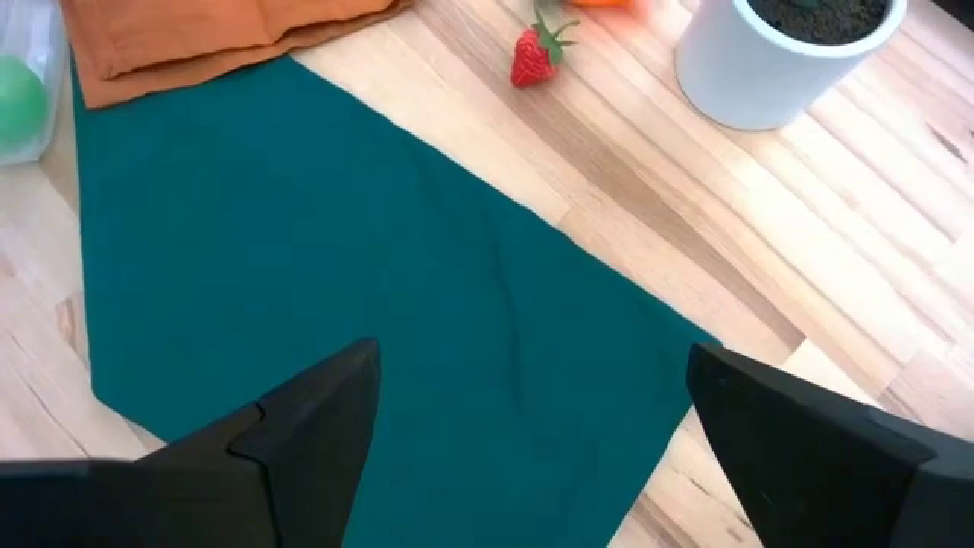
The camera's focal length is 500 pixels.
How do I reposition the tool tip sideways and up or down so it's aimed at the strawberry at (x=539, y=54)?
A: 2.4 centimetres to the right; 7.8 centimetres up
B: 2.4 centimetres to the left; 7.8 centimetres up
C: 2.4 centimetres to the right; 7.8 centimetres down
D: 2.4 centimetres to the left; 7.8 centimetres down
A
How far apart are the jaw tips and the potted plant?
A: 24.5 centimetres
B: 45.2 centimetres
C: 7.2 centimetres
D: 13.3 centimetres
A
right shift needed to reach the green cloth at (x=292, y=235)?
A: Yes
B: No
B
how far do I still have to push forward to be even with the green cloth
A: 179.0 centimetres
B: 85.3 centimetres
C: 19.4 centimetres
D: 40.7 centimetres
C
